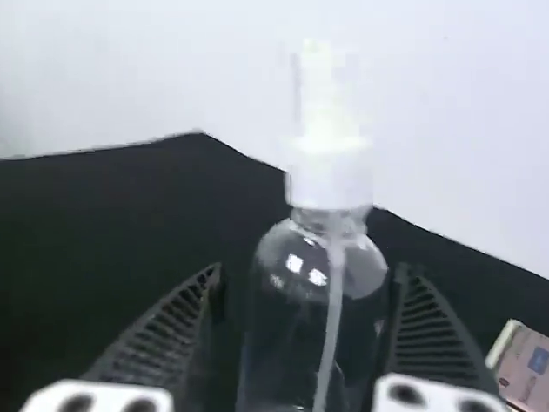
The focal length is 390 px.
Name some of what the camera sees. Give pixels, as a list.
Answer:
- capped bottle (303, 347)

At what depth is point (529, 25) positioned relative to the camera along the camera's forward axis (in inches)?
11.08

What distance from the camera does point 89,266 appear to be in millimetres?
245

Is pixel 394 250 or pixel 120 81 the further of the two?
pixel 120 81

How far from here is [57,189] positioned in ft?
1.056

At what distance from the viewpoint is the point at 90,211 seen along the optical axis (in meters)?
0.301

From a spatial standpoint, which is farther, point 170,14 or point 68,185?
point 170,14

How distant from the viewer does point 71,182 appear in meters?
0.336

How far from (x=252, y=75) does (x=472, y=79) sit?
227 millimetres

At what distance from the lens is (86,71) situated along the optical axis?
637 mm

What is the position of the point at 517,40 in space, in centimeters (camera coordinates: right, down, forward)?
(17.7, -12.1, 28.9)

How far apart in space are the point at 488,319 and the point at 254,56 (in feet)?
1.103

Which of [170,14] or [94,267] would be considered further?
[170,14]

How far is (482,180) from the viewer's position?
33.9 cm

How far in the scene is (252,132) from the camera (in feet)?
1.549

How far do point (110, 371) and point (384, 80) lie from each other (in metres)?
0.339

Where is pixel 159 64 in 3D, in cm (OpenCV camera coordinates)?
(-15.4, -19.1, 53.0)

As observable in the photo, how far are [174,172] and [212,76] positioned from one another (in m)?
0.160
